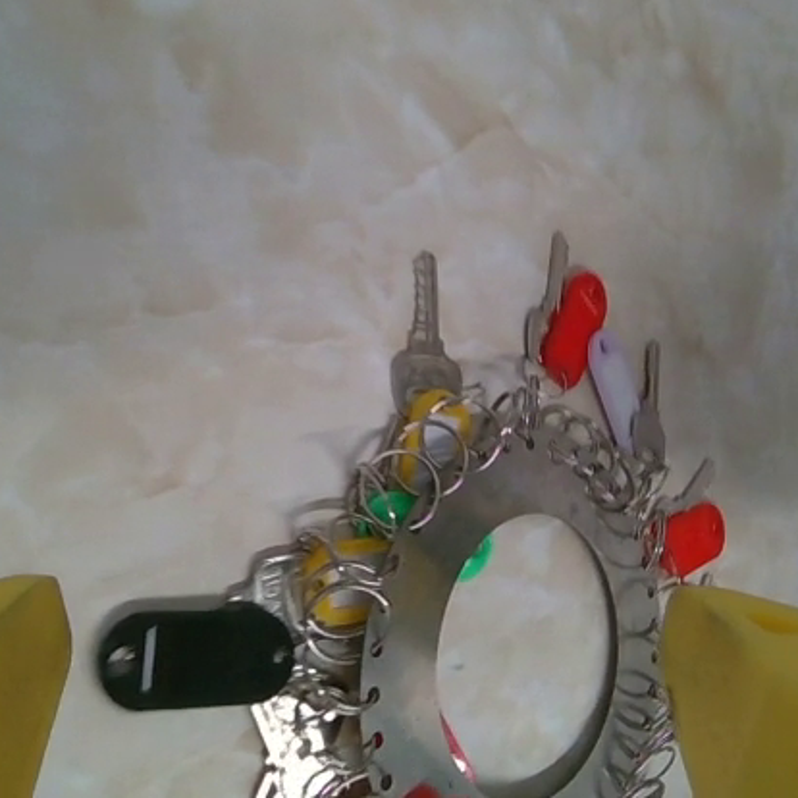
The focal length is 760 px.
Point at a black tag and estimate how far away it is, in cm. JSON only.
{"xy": [197, 654], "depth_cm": 18.0}
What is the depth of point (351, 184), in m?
0.233
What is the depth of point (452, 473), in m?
0.228
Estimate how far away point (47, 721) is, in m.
0.090
